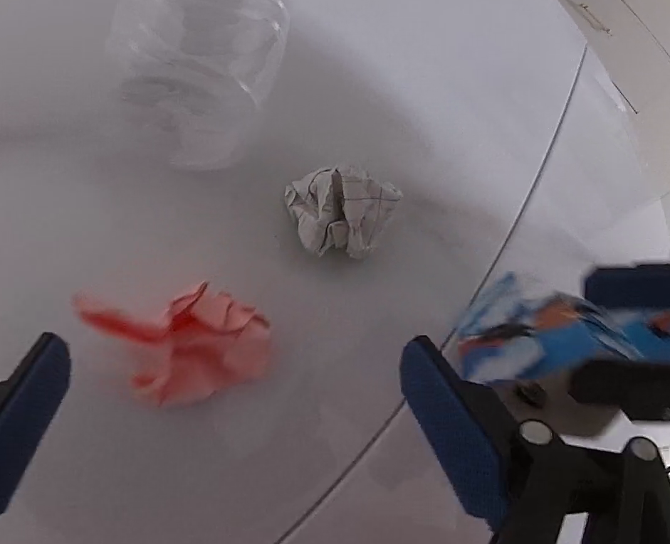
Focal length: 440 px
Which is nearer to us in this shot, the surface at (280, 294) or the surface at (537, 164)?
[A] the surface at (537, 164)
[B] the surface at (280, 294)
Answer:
B
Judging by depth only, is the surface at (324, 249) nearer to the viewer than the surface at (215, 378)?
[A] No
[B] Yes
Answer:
A
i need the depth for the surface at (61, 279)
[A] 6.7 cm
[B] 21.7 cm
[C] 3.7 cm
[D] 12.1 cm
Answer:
D
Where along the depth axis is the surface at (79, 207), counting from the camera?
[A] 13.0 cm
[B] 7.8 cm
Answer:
A
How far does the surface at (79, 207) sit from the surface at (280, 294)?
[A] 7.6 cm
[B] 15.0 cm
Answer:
A
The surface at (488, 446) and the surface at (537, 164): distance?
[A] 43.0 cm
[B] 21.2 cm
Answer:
B
